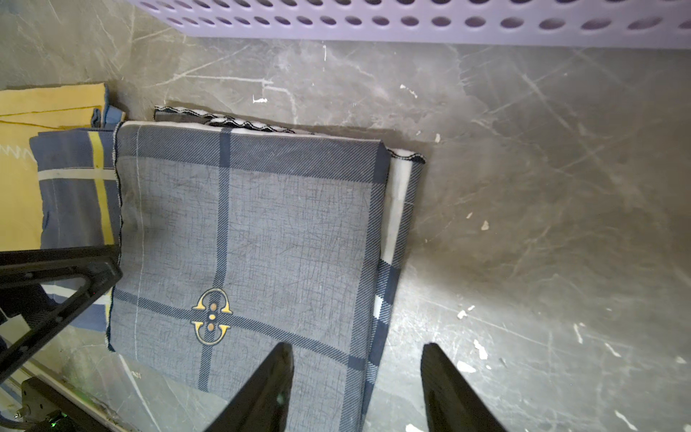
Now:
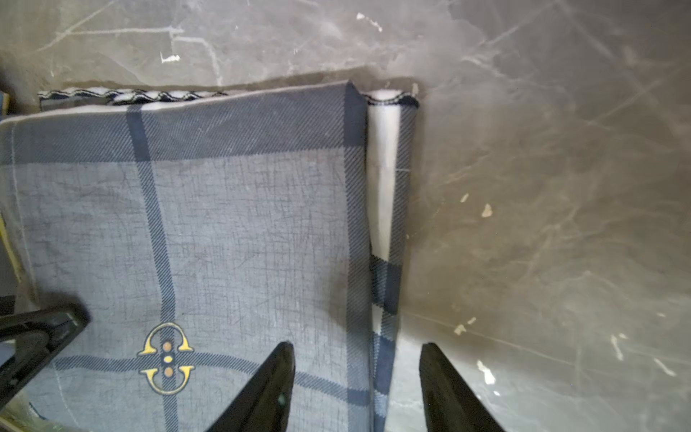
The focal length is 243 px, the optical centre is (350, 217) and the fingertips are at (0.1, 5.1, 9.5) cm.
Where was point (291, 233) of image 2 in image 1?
[324, 234]
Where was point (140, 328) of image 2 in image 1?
[198, 288]
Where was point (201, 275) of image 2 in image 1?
[250, 256]
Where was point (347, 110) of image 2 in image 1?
[377, 159]
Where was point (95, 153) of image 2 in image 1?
[192, 157]
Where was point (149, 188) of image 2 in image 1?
[224, 187]
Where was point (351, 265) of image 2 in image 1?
[364, 263]
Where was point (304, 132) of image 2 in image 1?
[347, 169]
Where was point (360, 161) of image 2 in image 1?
[381, 193]
